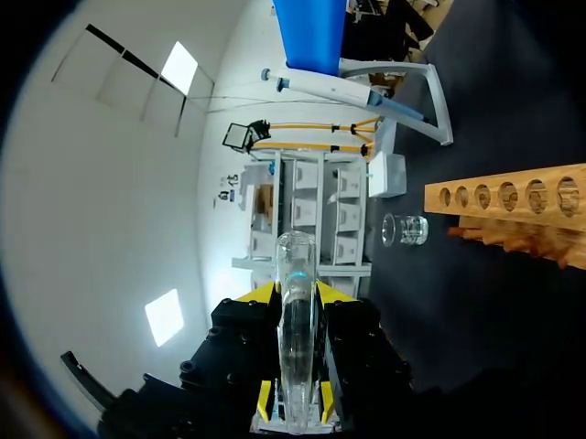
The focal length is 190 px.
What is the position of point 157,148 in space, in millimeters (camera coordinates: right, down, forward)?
(-1491, -700, 1602)

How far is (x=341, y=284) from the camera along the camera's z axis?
1811 millimetres

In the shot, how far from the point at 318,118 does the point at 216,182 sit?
159.7cm

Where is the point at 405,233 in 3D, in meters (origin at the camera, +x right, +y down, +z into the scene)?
(0.200, 0.037, 0.315)

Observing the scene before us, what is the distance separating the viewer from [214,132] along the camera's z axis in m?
2.438

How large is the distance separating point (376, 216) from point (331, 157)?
163.7 cm

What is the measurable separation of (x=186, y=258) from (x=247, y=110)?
2.214 meters

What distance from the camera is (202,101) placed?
88.69 inches

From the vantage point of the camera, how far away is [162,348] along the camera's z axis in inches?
58.93

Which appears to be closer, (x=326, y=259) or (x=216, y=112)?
(x=326, y=259)

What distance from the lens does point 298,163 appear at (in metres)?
1.798

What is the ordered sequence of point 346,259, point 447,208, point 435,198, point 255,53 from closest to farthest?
1. point 447,208
2. point 435,198
3. point 346,259
4. point 255,53

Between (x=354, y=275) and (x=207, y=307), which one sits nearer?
(x=354, y=275)

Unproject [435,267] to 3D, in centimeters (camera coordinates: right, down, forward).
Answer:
(25.2, 9.8, 27.5)

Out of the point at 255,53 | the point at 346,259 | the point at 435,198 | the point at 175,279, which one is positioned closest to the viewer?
the point at 435,198

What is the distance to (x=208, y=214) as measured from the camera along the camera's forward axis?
2.488 m

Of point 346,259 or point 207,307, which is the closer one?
point 346,259

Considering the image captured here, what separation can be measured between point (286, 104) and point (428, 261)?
8.444ft

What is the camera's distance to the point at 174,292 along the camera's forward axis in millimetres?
1909

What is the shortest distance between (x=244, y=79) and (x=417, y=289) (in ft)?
10.549

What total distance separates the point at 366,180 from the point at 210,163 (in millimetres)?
2058

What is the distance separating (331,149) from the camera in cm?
169.0

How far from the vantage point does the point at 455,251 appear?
222mm
